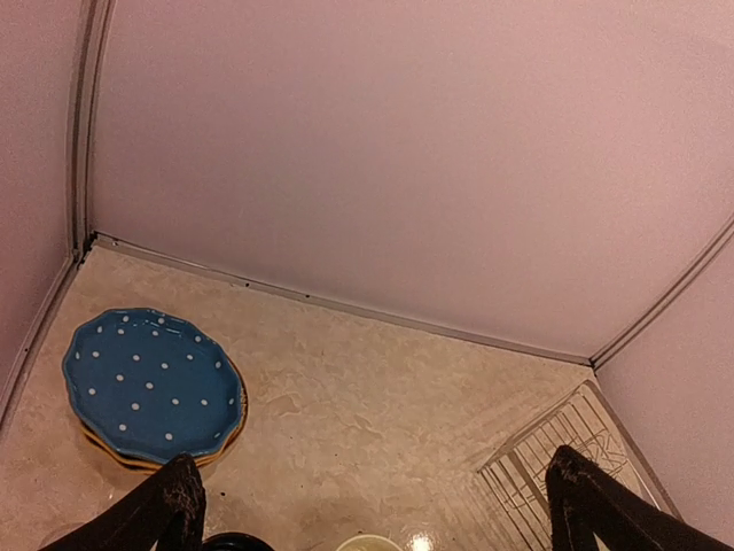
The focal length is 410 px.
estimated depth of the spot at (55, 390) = 14.3 in
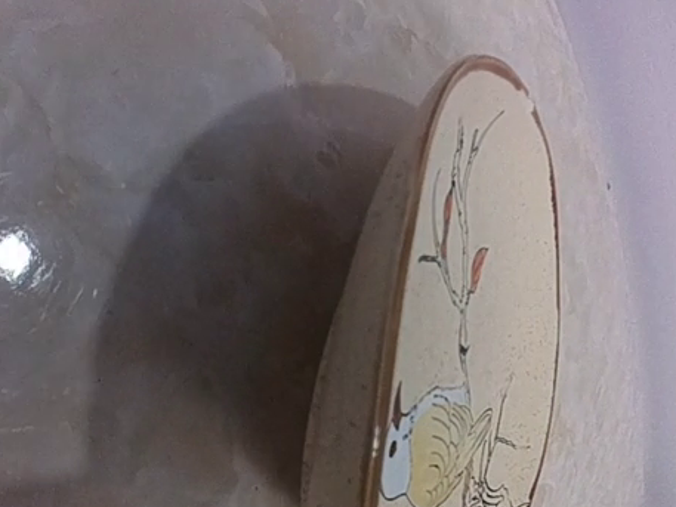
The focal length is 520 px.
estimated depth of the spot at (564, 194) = 10.5 in
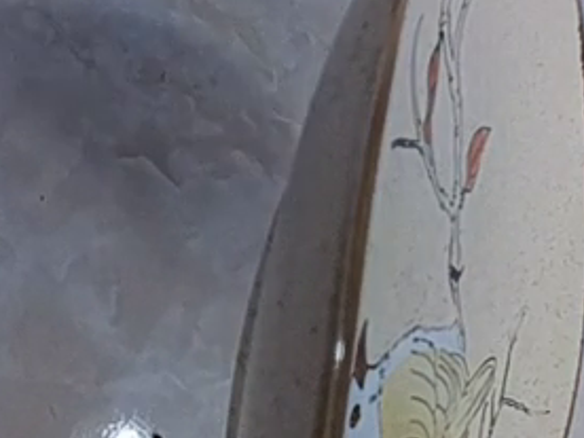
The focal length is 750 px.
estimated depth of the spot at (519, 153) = 6.8 in
